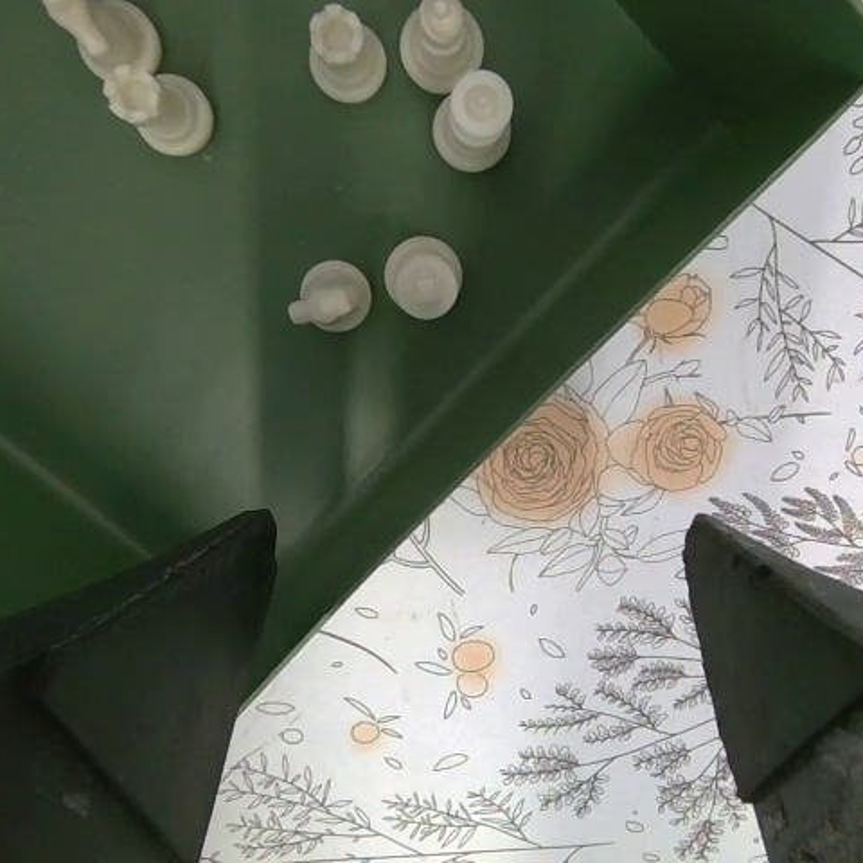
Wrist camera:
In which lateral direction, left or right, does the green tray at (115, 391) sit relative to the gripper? Left
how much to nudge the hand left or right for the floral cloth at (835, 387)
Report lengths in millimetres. Right: 103 mm
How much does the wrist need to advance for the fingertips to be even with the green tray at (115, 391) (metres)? Approximately 0.046 m
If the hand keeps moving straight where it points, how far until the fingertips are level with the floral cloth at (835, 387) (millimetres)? Approximately 61 mm
